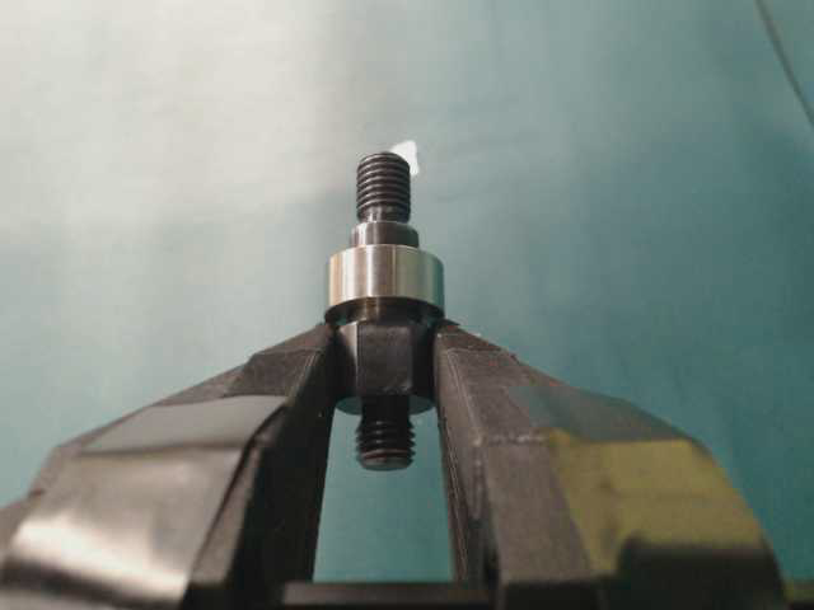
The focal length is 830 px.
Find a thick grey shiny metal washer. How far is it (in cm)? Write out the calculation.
Position in the image: (383, 270)
Edges: (328, 275), (441, 278)
Size in the image = sqrt((441 - 328)^2 + (278 - 275)^2) = 113 px
Real size: about 2.1 cm
Depth = focal length * real size / size in the image = 830 * 2.1 / 113 = 15.4 cm
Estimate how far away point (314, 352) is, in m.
0.12
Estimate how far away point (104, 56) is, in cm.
27.9
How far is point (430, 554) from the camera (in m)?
0.20
